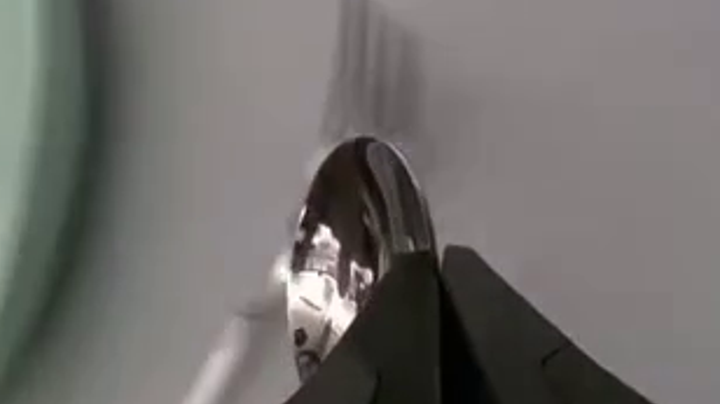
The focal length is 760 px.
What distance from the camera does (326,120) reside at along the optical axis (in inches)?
7.46

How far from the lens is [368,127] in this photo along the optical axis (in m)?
0.182

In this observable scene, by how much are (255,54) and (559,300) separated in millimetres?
108

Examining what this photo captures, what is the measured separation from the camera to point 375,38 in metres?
0.183

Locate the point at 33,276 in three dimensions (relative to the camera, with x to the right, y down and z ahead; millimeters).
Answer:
(-105, 24, 243)

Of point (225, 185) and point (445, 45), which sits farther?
point (225, 185)

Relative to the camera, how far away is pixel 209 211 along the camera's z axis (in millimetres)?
216

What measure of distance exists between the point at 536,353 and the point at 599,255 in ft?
0.256

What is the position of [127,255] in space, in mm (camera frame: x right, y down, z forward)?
(-73, 17, 238)

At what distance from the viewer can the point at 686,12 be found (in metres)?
0.140

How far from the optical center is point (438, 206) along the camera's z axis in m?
0.170

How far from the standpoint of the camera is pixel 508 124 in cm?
16.0

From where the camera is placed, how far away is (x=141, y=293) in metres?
0.232

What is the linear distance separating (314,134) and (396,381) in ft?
0.427

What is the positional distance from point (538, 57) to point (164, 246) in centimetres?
12.6

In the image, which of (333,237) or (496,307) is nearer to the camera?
(496,307)

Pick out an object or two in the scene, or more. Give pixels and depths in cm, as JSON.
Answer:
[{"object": "bowl", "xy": [351, 234], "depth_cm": 12.5}]
